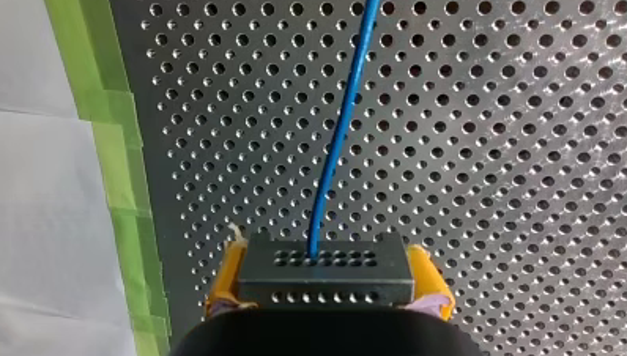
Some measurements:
Input: please estimate depth for pixel (x=73, y=216)
Output: About 44.2 cm
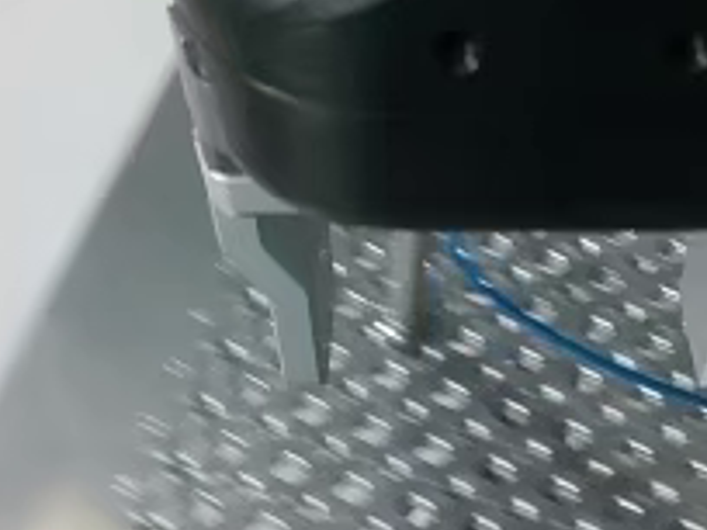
Input: please estimate depth for pixel (x=597, y=407)
Output: About 33.2 cm
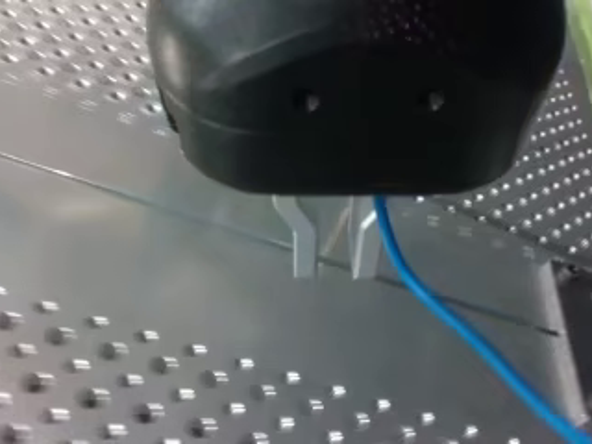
Input: please estimate depth for pixel (x=435, y=224)
Output: About 32.2 cm
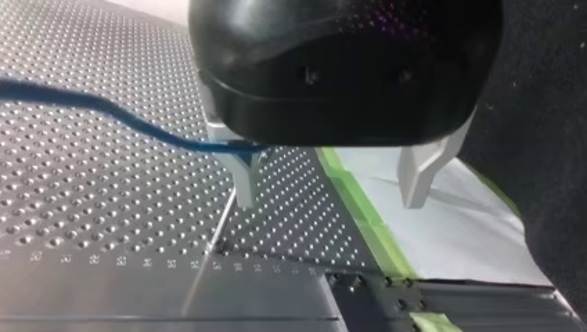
Input: please estimate depth for pixel (x=528, y=201)
Output: About 78.9 cm
